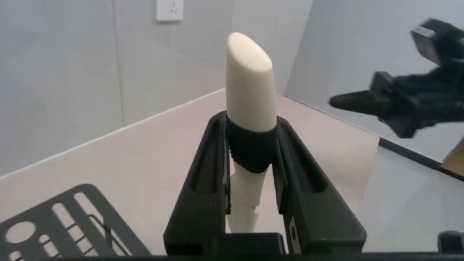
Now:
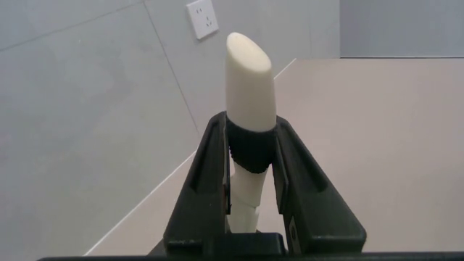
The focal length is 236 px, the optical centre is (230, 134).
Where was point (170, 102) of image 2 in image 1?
[103, 71]
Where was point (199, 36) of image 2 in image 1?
[158, 18]
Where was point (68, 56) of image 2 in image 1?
out of view
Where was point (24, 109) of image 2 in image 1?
out of view
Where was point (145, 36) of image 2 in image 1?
out of view
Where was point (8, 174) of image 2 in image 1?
out of view
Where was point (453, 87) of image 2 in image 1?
[355, 151]
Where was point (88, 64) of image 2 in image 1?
out of view
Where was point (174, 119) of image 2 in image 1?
[100, 91]
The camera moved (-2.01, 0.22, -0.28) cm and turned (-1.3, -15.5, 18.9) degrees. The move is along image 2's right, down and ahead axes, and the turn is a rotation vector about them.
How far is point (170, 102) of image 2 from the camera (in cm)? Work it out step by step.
In image 1: (103, 71)
Lens distortion: small
Without the rotation = (103, 71) rotated by (1.3, 15.5, -18.9) degrees = (163, 103)
Disparity in x = 163 - 170 = -7 px, too small to triangulate
Depth by eye ≈ 56.3 cm
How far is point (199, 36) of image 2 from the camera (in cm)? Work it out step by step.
In image 1: (158, 18)
Lens distortion: small
Without the rotation = (158, 18) rotated by (1.3, 15.5, -18.9) degrees = (190, 37)
Disparity in x = 190 - 199 = -9 px, too small to triangulate
Depth by eye ≈ 58.2 cm
